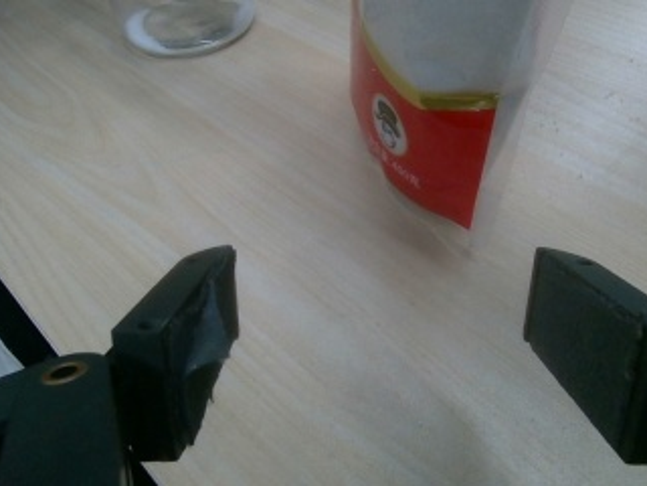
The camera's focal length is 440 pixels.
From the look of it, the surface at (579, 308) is 80 mm from the camera.
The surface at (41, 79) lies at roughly 252 mm from the camera.
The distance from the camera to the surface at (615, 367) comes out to 71 mm.
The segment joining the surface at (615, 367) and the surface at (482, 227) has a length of 102 mm.
